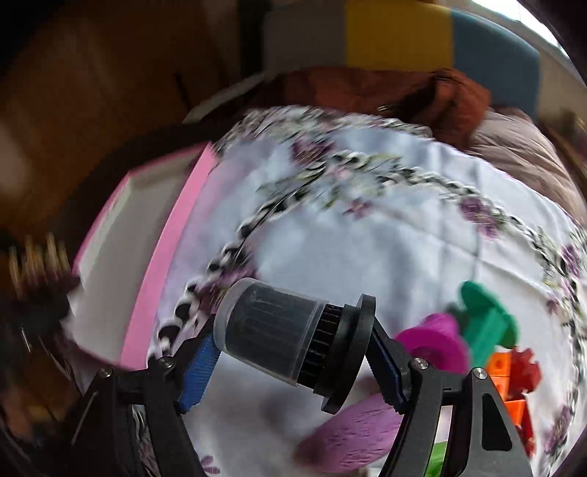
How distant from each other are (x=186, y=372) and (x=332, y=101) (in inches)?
23.59

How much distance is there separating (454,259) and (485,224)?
7.6cm

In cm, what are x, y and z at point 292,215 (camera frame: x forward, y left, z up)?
(21.5, 0.0, 3.9)

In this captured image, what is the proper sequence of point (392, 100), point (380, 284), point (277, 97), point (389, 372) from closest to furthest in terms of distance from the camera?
1. point (389, 372)
2. point (380, 284)
3. point (392, 100)
4. point (277, 97)

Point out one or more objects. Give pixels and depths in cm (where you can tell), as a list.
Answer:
- magenta spool (428, 348): 10.8 cm
- clear cap (278, 339)
- green spool (483, 320)
- tray (161, 235): 18.9 cm
- white embroidered tablecloth (385, 238): 19.0 cm

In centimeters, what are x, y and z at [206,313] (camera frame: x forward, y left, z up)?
(17.5, 7.2, -4.7)

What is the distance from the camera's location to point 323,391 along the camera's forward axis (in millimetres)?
77

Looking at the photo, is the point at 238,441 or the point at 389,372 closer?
the point at 389,372

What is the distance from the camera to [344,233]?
19.7 cm

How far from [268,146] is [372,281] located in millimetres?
241

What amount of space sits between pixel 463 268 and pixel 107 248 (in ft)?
1.452

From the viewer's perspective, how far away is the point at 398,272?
17.1 centimetres

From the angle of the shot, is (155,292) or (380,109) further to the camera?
(380,109)

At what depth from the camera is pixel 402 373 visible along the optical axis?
65mm

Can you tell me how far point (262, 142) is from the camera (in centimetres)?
30.7

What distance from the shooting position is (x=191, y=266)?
20.8 cm

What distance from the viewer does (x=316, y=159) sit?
264 mm

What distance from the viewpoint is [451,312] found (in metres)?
0.145
